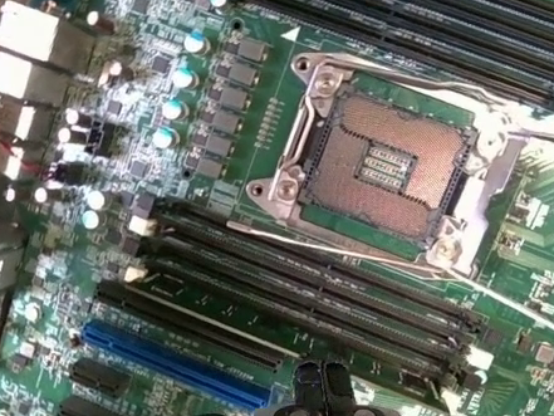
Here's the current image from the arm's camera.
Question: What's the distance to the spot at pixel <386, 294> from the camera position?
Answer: About 0.207 m.

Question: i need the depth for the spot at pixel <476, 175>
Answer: Approximately 0.197 m.

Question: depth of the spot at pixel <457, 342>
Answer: Close to 0.199 m.

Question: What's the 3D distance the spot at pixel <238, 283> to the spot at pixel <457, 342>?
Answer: Estimated: 0.096 m.

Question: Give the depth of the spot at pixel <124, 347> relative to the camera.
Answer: The spot at pixel <124, 347> sits about 0.220 m away.

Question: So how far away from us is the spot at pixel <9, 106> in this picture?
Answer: Close to 0.213 m.

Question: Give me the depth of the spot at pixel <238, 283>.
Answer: About 0.217 m from the camera.

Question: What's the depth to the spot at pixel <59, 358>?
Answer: 0.236 m or so.

